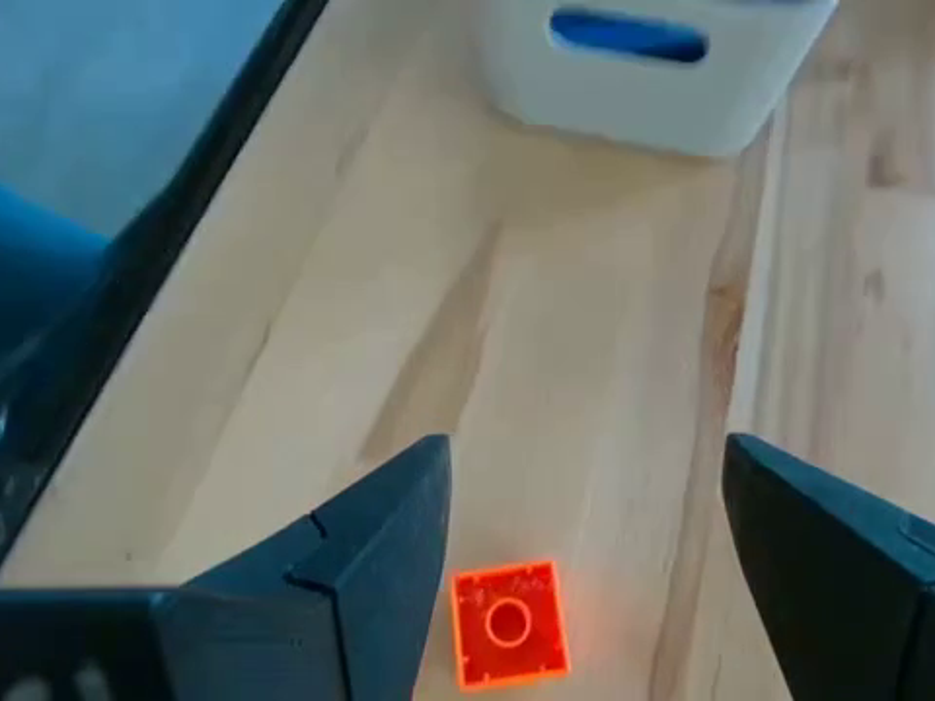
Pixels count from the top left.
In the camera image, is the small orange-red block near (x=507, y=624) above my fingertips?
no
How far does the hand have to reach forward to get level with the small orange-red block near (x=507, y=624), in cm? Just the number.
4.7
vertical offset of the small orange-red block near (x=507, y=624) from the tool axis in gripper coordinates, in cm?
down 8.2
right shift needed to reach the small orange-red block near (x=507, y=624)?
no
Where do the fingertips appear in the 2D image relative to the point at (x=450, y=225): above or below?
below
